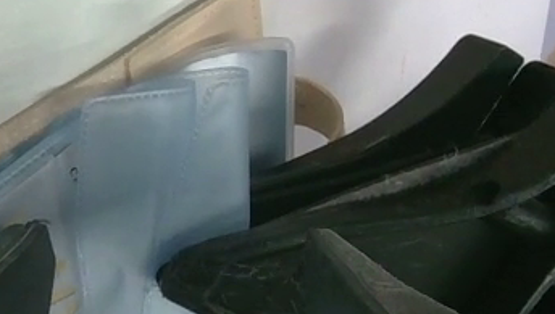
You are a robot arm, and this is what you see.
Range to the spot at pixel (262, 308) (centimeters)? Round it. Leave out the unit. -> 18
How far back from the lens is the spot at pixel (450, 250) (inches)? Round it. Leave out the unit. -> 7
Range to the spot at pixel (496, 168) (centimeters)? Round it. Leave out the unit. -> 18
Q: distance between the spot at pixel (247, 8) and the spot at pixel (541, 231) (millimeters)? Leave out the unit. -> 103
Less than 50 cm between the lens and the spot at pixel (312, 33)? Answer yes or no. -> Yes.
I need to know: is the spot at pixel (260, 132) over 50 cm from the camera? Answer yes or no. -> No.
